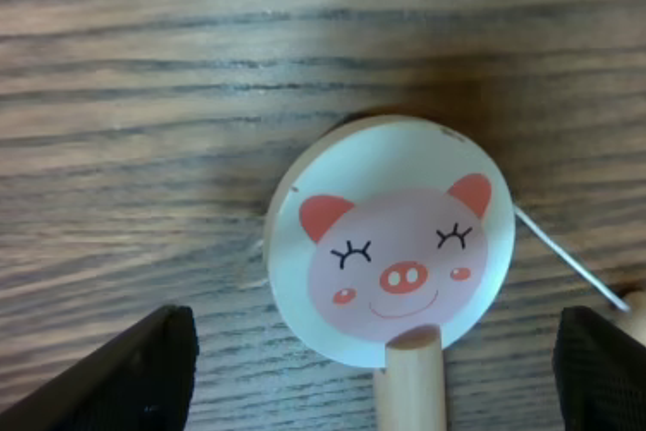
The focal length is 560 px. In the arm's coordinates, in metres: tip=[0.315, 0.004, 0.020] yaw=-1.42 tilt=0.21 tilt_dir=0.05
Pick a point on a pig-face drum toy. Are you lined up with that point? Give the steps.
Pig-face drum toy: at (437, 251)
Going straight down, the gripper lands at: (364, 305)
Error right in the image ≈ 0.014 m
Error up in the image ≈ 0.010 m
Image right, in the arm's axes = (cos(yaw), sin(yaw)) = (cos(-1.42), sin(-1.42)) = (0.150, -0.989)
Image up, in the arm's axes = (-sin(yaw), cos(yaw)) = (0.989, 0.150)
Move = error right × image right + error up × image up = 0.014 × (0.150, -0.989) + 0.010 × (0.989, 0.150) = (0.012, -0.012) m
Target = tip + move = (0.315, 0.004) + (0.012, -0.012) = (0.327, -0.008) m
Length of the move = √(0.012² + (-0.012)²) = 0.017 m
Lined up (within 0.02 m)? 0.017 < 0.02, so yes
